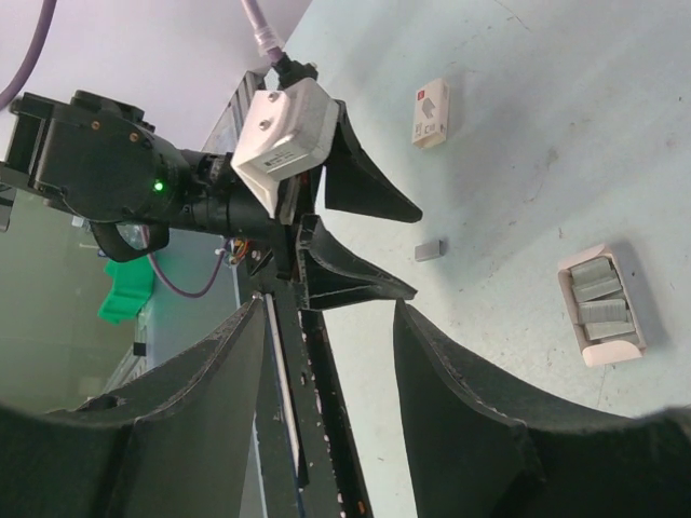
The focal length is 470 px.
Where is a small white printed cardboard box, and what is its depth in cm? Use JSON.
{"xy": [431, 105], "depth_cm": 40.5}
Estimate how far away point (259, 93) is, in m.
0.25
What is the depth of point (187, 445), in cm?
6.8
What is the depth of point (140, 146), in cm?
24.5
